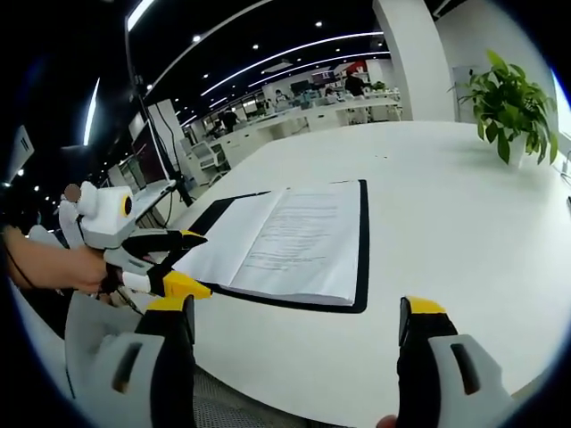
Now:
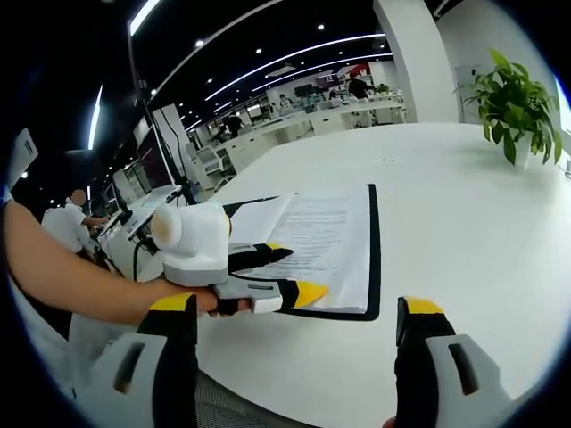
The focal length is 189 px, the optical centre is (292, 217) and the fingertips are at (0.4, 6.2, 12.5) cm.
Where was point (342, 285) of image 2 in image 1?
[330, 278]
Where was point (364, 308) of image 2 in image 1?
[351, 300]
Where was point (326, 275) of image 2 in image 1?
[315, 268]
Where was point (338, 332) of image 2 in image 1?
[327, 324]
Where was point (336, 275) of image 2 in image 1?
[325, 268]
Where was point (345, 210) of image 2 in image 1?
[336, 205]
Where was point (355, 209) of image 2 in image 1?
[346, 203]
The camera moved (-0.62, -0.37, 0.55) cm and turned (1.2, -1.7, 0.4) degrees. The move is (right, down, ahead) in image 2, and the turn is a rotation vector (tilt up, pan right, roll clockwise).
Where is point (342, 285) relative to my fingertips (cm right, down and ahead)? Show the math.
Match in image 1: (330, 278)
Lens distortion: small
Corrected for the turn = (330, 278) rotated by (-1.2, 1.7, -0.4) degrees = (337, 283)
Parallax in x = 337 - 342 = -5 px, too small to triangulate
Depth by eye: about 21.8 cm
Right of the camera: about 6.2 cm
Down from the camera: about 8.4 cm
From the fingertips = (right, down, depth) - fingertips = (6.2, 8.4, 21.8) - (0.4, 6.2, 12.5) = (5.8, 2.2, 9.3) cm
Between the fingers? no
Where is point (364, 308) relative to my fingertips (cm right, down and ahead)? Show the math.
Match in image 1: (351, 300)
Lens distortion: too large to triangulate
Depth by eye: about 18.7 cm
Right of the camera: about 8.2 cm
Down from the camera: about 10.3 cm
From the fingertips = (right, down, depth) - fingertips = (8.2, 10.3, 18.7) - (0.4, 6.2, 12.5) = (7.8, 4.1, 6.2) cm
Between the fingers? no
